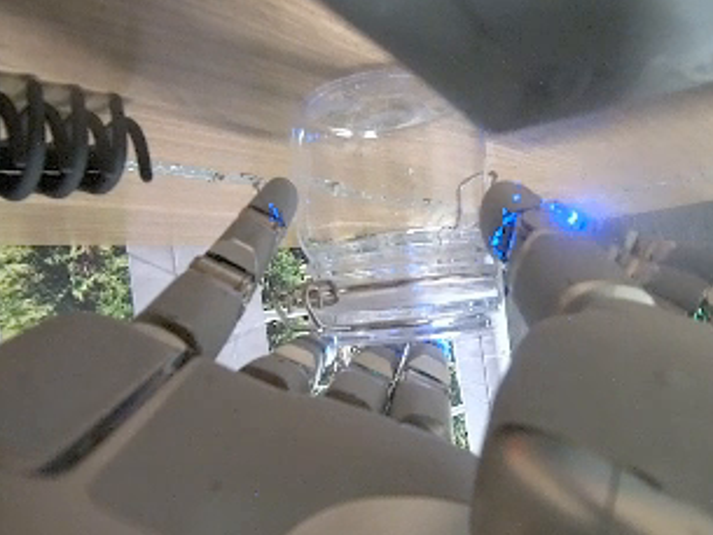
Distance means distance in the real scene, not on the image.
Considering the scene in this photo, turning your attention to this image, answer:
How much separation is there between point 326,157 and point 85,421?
0.098 metres

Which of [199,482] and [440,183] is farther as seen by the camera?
[440,183]

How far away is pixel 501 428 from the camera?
57mm

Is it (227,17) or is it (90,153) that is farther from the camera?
(90,153)

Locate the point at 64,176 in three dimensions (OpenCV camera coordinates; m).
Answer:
(-0.091, -0.026, 0.169)

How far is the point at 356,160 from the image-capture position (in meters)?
0.144

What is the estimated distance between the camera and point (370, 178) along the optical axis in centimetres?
14.3

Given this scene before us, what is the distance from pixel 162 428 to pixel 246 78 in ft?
0.421

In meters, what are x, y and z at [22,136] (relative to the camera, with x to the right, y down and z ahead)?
(-0.096, -0.035, 0.156)

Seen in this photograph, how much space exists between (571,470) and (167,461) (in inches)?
1.76

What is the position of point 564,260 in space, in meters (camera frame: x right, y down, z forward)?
(0.038, -0.001, 0.093)

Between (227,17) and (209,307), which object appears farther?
(227,17)

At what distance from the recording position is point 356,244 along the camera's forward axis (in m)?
0.144

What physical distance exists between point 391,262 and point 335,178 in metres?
0.027

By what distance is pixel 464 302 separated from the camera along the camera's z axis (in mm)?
138

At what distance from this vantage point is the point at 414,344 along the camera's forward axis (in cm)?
13.9

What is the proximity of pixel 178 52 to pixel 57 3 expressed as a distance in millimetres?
33

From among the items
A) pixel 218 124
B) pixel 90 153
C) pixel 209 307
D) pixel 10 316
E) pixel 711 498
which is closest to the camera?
pixel 711 498

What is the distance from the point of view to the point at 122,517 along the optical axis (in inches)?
2.20

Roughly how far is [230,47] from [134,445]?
0.385 ft

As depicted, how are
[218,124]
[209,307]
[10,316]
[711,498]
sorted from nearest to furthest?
[711,498] → [209,307] → [218,124] → [10,316]

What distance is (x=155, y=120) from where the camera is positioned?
199mm

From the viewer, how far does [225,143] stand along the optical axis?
23.2 centimetres
